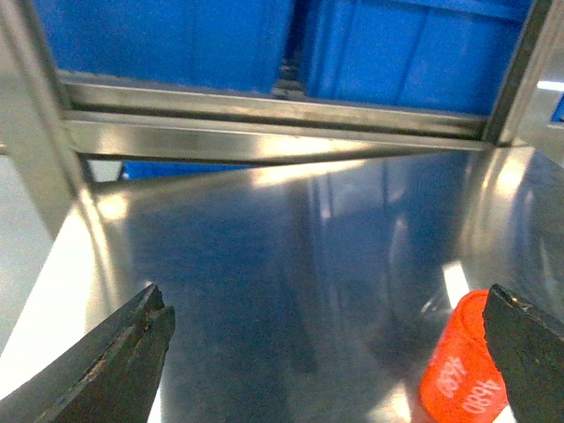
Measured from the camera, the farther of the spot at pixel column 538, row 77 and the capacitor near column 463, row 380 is the spot at pixel column 538, row 77.
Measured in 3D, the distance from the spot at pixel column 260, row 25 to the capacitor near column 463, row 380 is 49.0 centimetres.
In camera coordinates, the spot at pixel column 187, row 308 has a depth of 32.5 centimetres.
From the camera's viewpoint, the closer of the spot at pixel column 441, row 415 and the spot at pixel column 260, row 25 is the spot at pixel column 441, row 415.
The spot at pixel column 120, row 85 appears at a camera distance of 47.5 centimetres.
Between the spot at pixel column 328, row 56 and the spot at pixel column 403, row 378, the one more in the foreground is the spot at pixel column 403, row 378.
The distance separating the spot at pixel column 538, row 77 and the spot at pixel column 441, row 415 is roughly 46.9 centimetres.
